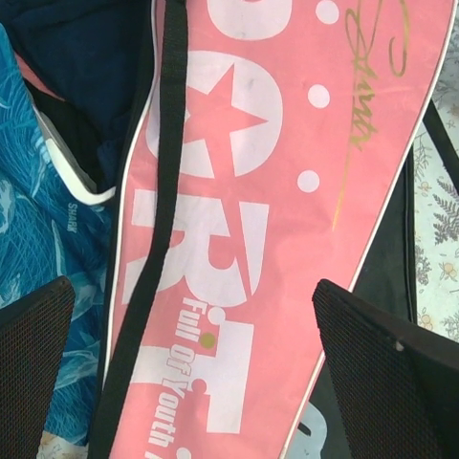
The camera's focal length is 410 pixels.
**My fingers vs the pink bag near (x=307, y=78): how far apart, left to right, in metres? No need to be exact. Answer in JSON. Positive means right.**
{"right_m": 0.08}

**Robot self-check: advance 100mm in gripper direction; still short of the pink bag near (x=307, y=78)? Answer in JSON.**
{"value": true}

